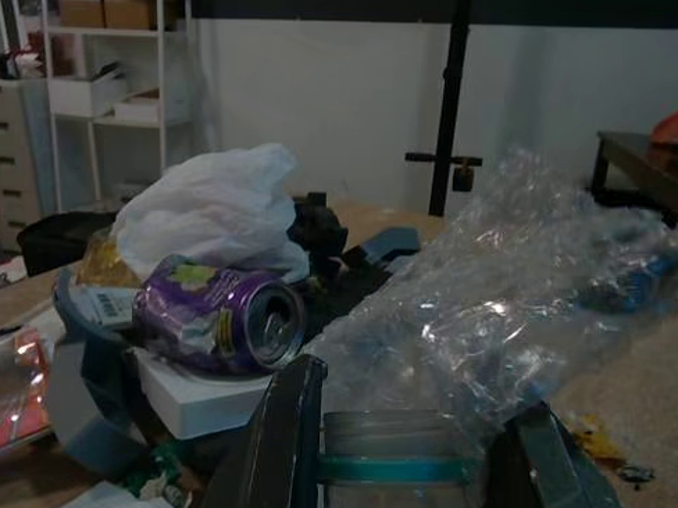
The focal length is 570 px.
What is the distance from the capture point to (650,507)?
0.35 metres

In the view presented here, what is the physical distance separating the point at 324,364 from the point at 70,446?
0.29m

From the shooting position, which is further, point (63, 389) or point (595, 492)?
point (63, 389)

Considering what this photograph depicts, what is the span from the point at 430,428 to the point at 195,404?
0.885 feet

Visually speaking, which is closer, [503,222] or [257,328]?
[503,222]

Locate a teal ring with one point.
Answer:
(389,472)

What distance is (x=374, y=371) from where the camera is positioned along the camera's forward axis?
0.10 m

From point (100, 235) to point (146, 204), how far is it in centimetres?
6.2

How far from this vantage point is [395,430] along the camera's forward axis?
8.6 centimetres

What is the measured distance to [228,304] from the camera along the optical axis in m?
0.37

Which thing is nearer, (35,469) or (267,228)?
(35,469)

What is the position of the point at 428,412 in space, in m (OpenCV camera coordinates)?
(0.014, 0.024, 0.086)

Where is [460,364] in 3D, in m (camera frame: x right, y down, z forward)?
(0.018, 0.016, 0.084)

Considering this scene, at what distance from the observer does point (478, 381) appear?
81mm

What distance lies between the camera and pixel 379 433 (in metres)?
0.09

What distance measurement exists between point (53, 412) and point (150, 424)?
2.70 inches

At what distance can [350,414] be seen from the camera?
92 millimetres

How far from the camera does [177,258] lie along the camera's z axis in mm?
460
